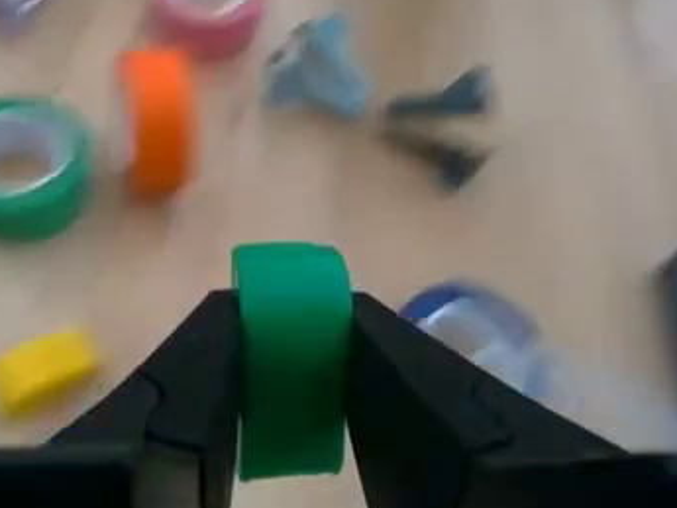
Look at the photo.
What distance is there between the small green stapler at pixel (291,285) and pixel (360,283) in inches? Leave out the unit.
7.7
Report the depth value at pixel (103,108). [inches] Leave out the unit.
11.6
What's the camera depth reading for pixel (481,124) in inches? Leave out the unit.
14.4
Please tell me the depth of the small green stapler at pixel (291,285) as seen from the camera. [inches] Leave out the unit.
3.7
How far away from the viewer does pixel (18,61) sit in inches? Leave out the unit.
11.6
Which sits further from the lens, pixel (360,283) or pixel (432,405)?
pixel (360,283)
